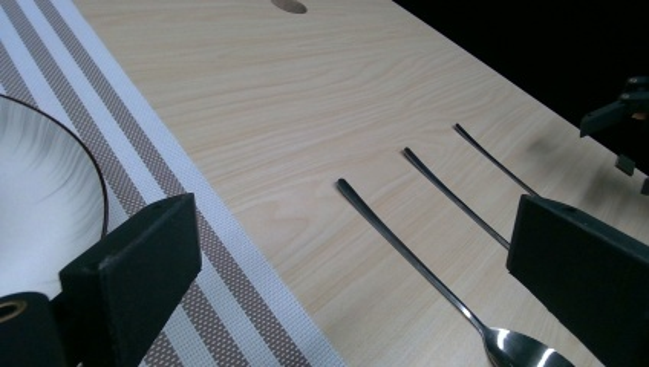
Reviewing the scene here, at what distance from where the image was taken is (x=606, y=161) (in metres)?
0.422

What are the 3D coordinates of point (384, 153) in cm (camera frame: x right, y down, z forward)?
(5.2, -2.6, 28.8)

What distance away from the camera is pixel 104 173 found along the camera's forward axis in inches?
7.56

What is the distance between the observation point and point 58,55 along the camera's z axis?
0.801 feet

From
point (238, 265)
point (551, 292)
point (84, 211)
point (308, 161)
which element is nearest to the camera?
point (551, 292)

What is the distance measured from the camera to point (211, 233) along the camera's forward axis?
7.43 inches

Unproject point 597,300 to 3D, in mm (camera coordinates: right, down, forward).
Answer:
(55, 24, 67)

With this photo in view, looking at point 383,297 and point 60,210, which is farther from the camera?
point 383,297

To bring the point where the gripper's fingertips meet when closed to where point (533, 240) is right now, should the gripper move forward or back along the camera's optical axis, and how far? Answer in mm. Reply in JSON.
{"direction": "back", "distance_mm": 30}

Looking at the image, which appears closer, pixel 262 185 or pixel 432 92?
pixel 262 185

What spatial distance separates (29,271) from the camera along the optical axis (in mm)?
142

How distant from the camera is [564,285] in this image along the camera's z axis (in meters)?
0.074

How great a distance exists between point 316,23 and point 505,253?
0.345 m

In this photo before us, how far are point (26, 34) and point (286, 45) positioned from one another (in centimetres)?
21.9

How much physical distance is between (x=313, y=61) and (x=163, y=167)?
210mm

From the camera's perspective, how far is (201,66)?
0.289m

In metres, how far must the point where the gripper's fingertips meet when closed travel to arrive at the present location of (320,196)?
0.120

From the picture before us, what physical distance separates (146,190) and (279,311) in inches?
4.11

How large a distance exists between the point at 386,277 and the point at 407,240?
37 millimetres

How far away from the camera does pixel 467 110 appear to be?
394 millimetres

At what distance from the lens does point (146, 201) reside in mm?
189

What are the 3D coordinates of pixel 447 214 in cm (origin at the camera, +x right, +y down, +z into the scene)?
(9.7, 2.5, 26.2)

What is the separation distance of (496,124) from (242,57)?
29.9cm

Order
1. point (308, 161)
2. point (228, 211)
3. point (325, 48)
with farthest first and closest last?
1. point (325, 48)
2. point (308, 161)
3. point (228, 211)

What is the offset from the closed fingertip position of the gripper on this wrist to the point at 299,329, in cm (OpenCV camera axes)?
(-2.2, 6.7, 5.5)

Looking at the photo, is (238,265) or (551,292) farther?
(238,265)

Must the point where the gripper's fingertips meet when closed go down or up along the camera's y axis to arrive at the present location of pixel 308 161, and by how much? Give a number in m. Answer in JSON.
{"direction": "up", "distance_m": 0.025}
